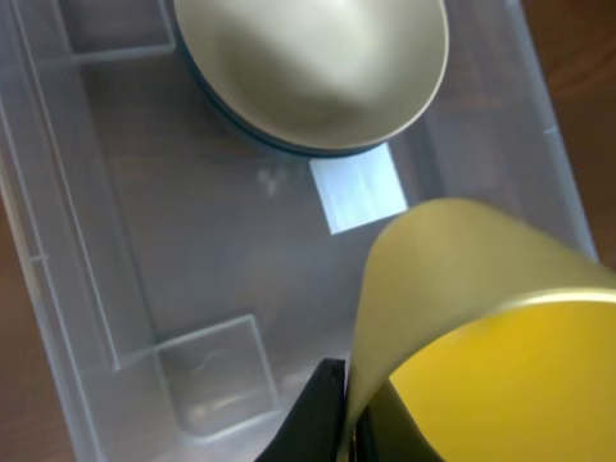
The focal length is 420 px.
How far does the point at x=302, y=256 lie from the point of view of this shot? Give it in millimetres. about 324 mm
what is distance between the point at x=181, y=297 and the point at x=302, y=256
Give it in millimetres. about 92 mm
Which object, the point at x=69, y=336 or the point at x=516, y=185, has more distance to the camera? the point at x=516, y=185
